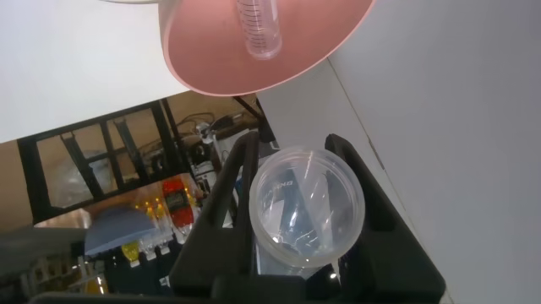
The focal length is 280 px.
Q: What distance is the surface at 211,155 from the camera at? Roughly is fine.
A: 235 centimetres
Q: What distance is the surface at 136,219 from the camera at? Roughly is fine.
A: 90 centimetres
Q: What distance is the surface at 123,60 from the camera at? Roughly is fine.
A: 25 centimetres
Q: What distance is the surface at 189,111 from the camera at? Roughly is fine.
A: 196 centimetres
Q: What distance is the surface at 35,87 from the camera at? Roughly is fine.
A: 24 centimetres
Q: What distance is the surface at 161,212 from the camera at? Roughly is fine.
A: 95 centimetres
